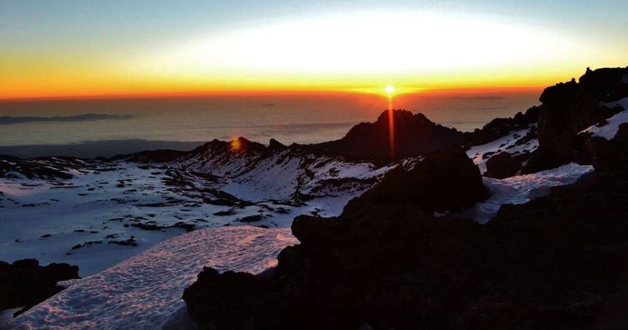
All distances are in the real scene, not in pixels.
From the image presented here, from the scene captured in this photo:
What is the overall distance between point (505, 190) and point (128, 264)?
19.9 metres

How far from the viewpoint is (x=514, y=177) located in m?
20.4

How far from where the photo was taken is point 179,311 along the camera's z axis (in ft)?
47.7

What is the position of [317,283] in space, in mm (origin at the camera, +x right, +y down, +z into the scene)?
(114, 3767, 12914)

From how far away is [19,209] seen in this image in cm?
7756

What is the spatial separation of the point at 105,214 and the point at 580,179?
74973 millimetres

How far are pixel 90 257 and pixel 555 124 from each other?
194 ft

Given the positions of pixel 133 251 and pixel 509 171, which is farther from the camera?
pixel 133 251

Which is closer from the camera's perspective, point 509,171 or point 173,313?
point 173,313

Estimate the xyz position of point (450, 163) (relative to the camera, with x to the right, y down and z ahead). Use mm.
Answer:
(5776, -69, 17234)

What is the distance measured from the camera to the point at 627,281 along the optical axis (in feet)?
30.5

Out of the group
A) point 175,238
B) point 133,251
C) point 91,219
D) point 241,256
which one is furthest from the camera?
point 91,219

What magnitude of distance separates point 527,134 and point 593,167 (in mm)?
56951

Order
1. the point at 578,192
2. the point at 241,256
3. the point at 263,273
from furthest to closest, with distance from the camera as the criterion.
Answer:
the point at 241,256 > the point at 263,273 > the point at 578,192

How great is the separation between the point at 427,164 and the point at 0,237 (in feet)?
214

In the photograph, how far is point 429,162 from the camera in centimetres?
1728

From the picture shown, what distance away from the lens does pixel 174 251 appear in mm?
23719

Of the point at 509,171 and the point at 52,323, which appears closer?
the point at 52,323

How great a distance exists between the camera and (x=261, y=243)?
20.8 metres

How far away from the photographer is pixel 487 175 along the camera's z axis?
42906mm

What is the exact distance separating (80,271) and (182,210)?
37854mm

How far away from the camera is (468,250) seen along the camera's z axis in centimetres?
1185

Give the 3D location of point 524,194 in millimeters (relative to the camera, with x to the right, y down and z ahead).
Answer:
(8575, 1187, 16594)
